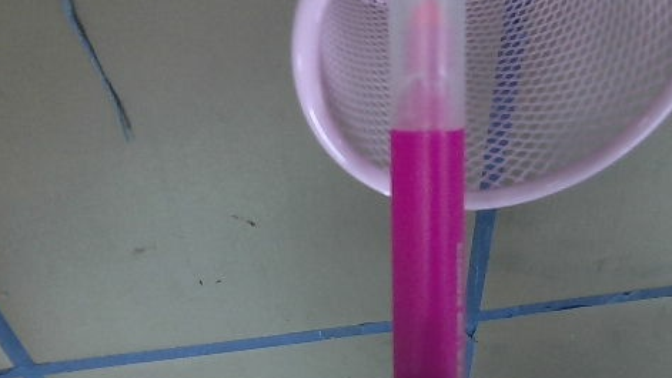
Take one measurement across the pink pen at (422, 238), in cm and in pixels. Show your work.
Physical size ~ 1.5 cm
Endpoints: (392, 238), (462, 238)
Size in pixels = 462 - 392 = 70 px
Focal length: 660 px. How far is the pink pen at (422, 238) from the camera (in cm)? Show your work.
Distance from the camera = focal length * physical size / size in pixels = 660 * 1.5 / 70 = 14.1 cm
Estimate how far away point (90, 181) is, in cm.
27.0
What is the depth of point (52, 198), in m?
0.273
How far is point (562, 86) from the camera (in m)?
0.179
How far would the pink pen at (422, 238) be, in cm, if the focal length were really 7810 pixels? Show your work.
Distance from the camera = focal length * physical size / size in pixels = 7810 * 1.5 / 70 = 167.4 cm
